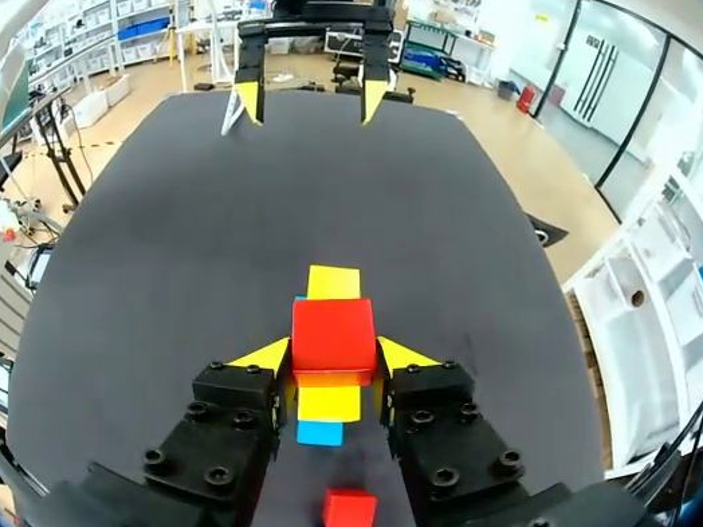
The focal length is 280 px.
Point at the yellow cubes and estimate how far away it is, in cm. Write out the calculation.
Pixel: (333, 283)
Edges: (307, 282), (360, 282)
Span in the image = 360 - 307 = 53 px
Physical span ≈ 3.1 cm
Depth = focal length × physical span / span in the image = 280 × 3.1 / 53 = 16.4 cm
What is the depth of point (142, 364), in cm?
18.2
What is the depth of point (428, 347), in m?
0.236
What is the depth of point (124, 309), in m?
0.208
